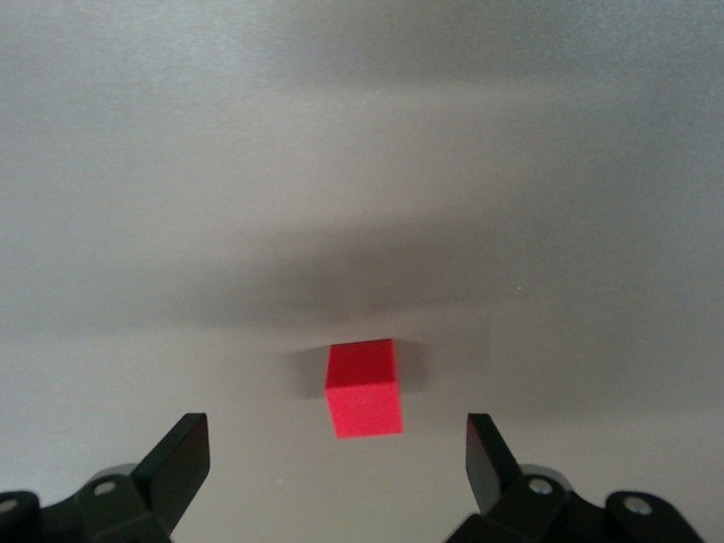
**depth of the red cube at (364,389)
Roughly is fine.**
8 in

**what is distance of the spot at (377,389) to the camera
Roughly is fine.**
8 in

**For this image, determine the depth of the spot at (27,312). Roughly is fine.**
9 in

**the camera and the spot at (485,358) less than 20 in apart? True or false?**
True

**what is distance of the spot at (483,330) to the camera
Roughly is fine.**
9 in

**What's the range from the camera to the spot at (385,387)? Roughly is fine.**
8 in

**For this image, determine the depth of the spot at (613,284). Roughly is fine.**
8 in

**Does the spot at (640,217) sit beyond the 10 in mark from the camera? True or false?**
False

